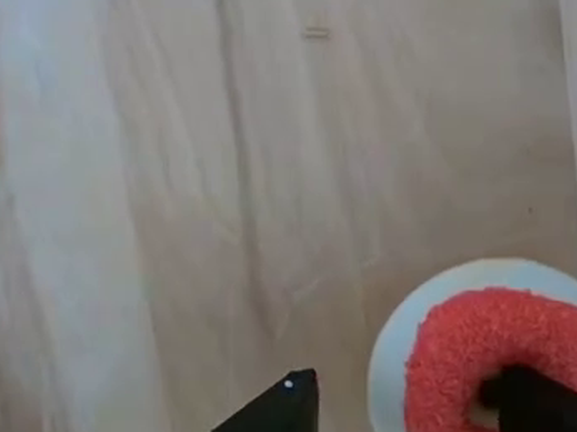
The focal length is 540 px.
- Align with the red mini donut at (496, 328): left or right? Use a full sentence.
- With the gripper as reference, the red mini donut at (496, 328) sits to the right.
